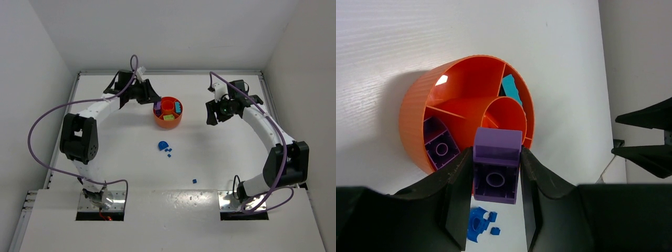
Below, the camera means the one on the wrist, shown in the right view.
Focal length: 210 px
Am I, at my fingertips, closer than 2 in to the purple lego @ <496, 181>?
yep
